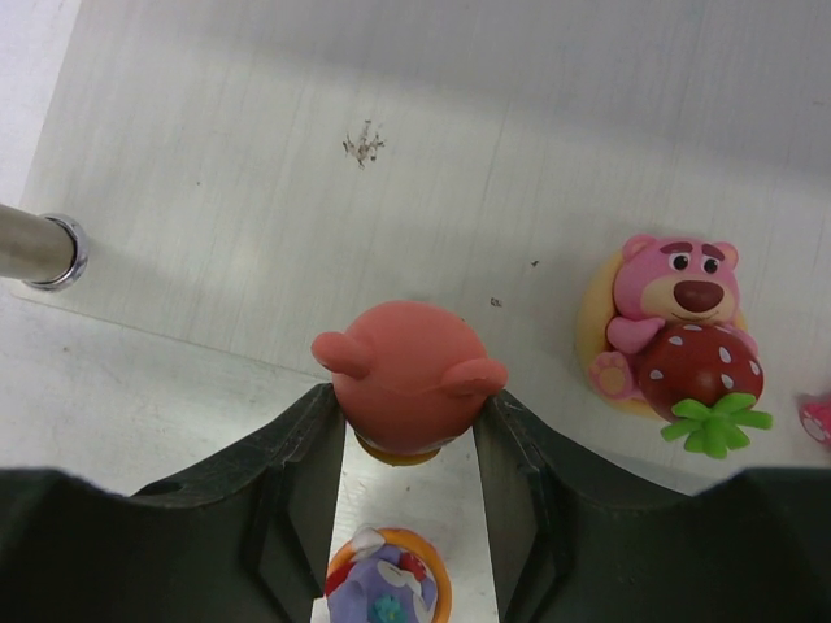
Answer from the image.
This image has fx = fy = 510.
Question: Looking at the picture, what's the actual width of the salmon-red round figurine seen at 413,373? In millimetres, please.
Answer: Around 37 millimetres across.

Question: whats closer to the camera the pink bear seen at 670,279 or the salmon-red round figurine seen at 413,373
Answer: Closer: the salmon-red round figurine

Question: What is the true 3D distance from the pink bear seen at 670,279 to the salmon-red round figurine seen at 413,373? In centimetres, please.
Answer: About 8.7 centimetres apart.

